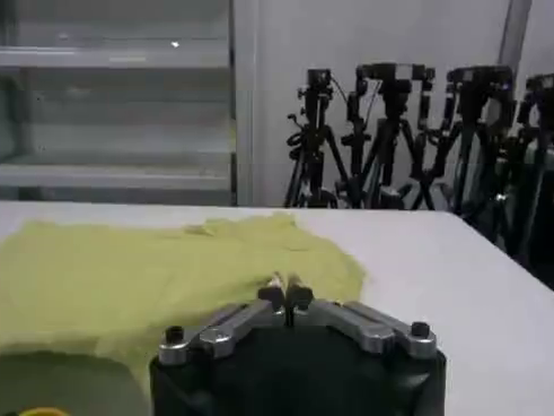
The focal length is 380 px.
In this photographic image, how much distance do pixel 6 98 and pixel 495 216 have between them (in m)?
1.81

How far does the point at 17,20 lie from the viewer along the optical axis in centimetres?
143.2

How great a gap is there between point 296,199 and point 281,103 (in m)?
0.58

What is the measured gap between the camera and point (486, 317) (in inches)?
15.24

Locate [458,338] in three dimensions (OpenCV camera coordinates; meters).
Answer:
(0.174, 0.125, 0.354)

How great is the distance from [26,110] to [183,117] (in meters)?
0.64

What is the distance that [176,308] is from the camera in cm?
38.6

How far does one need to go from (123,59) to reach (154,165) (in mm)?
375

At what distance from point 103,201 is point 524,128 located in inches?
66.76

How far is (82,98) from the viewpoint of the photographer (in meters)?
1.49

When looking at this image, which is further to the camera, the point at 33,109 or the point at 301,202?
the point at 33,109

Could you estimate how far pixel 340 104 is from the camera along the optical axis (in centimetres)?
164.3

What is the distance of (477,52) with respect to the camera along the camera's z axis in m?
1.61

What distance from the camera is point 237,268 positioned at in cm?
47.7

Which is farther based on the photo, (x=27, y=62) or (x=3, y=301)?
(x=27, y=62)

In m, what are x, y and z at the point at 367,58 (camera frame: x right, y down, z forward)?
(0.387, -0.640, 1.613)

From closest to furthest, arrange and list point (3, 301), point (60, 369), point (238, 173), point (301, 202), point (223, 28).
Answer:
1. point (60, 369)
2. point (3, 301)
3. point (238, 173)
4. point (301, 202)
5. point (223, 28)

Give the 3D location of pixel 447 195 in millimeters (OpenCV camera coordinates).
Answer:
(637, -48, 1396)

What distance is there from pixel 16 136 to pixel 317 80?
1237mm

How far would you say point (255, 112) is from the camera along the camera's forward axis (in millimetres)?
1640

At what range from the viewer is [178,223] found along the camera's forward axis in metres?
0.63

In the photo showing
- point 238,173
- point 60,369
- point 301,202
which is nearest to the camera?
point 60,369

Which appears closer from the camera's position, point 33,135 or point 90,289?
point 90,289
